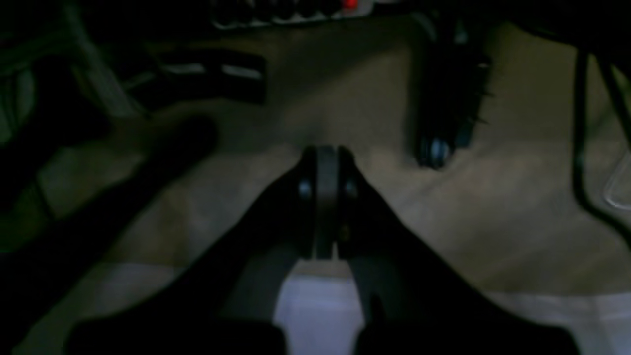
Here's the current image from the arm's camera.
What's the camera depth reading for the surface at x=394, y=18? Answer in a sentence. Answer: The z-distance from the camera to the surface at x=394, y=18 is 57.5 centimeters.
Hey, which is nearer the camera, the surface at x=206, y=108 or the surface at x=513, y=56? Answer in a sentence. Answer: The nearer to the camera, of the surface at x=206, y=108 and the surface at x=513, y=56, is the surface at x=513, y=56.
What's the distance from my viewpoint to the surface at x=244, y=159? Answer in a sentence. Answer: The estimated depth of the surface at x=244, y=159 from the camera is 83.2 centimeters.
does the surface at x=586, y=161 sit closer to the lens than the surface at x=597, y=256 does
(yes/no) Answer: Yes.
